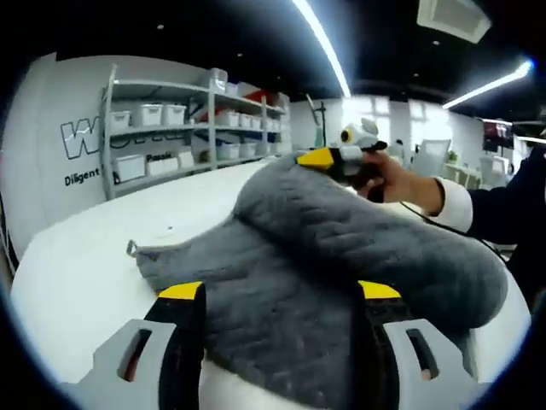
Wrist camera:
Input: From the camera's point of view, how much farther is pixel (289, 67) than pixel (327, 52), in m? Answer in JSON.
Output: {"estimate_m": 1.06}
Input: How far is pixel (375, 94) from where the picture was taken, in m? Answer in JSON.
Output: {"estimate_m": 4.48}
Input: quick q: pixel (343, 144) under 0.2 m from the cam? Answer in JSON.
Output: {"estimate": false}
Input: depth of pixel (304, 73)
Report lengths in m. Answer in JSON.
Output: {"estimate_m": 3.60}
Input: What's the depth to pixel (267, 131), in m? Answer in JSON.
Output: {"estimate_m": 3.66}
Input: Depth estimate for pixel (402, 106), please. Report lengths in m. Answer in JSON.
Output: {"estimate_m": 4.19}
